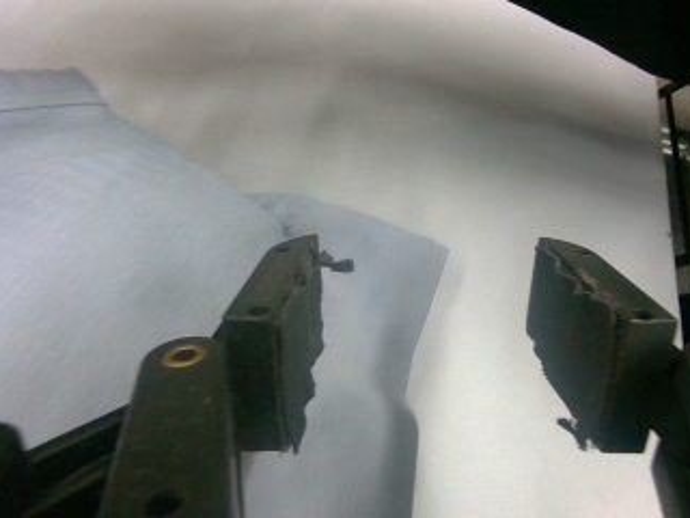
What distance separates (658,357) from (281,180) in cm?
16.5

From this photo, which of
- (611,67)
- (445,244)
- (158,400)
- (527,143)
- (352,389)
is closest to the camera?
(158,400)

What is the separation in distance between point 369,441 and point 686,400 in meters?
0.11

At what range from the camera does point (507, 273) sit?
18.9cm

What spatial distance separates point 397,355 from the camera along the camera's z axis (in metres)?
0.17

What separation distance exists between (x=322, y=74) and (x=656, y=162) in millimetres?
175

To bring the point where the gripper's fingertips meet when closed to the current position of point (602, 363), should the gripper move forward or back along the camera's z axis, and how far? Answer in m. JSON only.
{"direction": "back", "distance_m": 0.038}

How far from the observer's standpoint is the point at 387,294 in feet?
0.58

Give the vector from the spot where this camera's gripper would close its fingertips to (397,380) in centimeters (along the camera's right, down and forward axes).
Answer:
(0.0, 3.6, 5.2)

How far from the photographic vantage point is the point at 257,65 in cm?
24.0

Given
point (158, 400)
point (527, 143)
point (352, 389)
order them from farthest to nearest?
point (527, 143) > point (352, 389) > point (158, 400)

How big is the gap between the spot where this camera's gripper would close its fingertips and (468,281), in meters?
0.08

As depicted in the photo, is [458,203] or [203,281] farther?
[458,203]

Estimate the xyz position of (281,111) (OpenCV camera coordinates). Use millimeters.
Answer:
(-30, -70, 226)

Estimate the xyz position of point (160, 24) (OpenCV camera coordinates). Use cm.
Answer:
(-9.6, -12.2, 25.2)

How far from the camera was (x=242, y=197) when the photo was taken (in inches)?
7.40

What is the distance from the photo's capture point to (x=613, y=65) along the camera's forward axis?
0.26 meters

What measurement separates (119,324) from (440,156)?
14.9cm

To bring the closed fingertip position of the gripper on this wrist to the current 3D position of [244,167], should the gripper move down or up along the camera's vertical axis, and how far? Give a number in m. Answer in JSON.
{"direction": "up", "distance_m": 0.048}

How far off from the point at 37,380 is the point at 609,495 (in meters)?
0.18

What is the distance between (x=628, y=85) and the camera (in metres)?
0.25

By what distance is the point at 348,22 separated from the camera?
0.26 m

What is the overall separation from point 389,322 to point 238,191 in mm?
80

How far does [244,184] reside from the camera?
0.20 m

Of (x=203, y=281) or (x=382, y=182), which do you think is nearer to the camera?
(x=203, y=281)

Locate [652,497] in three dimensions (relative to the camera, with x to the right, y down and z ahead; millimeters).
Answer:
(104, 81, 149)

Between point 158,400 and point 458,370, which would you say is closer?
point 158,400
